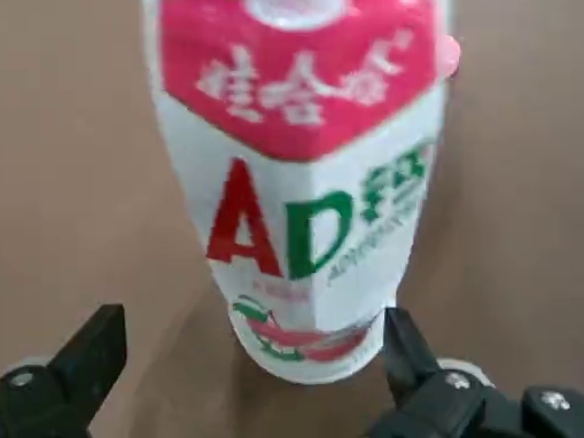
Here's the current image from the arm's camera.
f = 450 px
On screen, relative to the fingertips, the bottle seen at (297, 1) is higher.
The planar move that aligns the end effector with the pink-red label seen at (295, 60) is 0.5 inches to the right and 3.1 inches up.
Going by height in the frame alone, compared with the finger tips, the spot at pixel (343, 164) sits higher.
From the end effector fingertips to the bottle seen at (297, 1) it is 4.6 inches.
